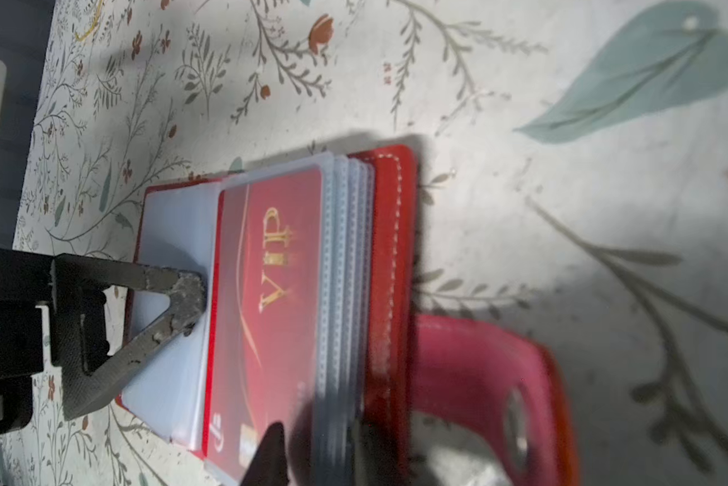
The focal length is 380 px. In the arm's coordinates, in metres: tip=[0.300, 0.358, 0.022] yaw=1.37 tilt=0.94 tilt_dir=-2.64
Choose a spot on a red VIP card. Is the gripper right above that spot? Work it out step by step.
Red VIP card: pixel (261, 383)
Going straight down, the gripper lands at: (328, 446)
Offset right in the image ≈ -0.016 m
Offset up in the image ≈ 0.013 m
Image right, in the arm's axes = (cos(yaw), sin(yaw)) = (cos(1.37), sin(1.37)) = (0.199, 0.980)
Image up, in the arm's axes = (-sin(yaw), cos(yaw)) = (-0.980, 0.199)
Move = offset right × image right + offset up × image up = -0.016 × (0.199, 0.980) + 0.013 × (-0.980, 0.199) = (-0.016, -0.013) m
Goal = tip + move = (0.300, 0.358) + (-0.016, -0.013) = (0.284, 0.345) m
Distance to move = √((-0.016)² + (-0.013)²) = 0.021 m
Lined up (within 0.02 m)? 0.021 ≥ 0.02, so no
